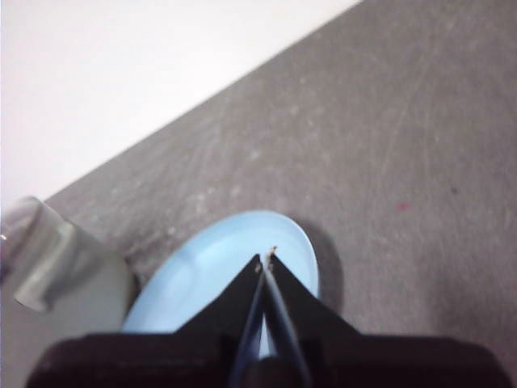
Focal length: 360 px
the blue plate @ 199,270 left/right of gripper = left
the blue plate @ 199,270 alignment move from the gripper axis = 6 cm to the left, then 13 cm down
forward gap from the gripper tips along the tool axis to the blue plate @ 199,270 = 20 cm
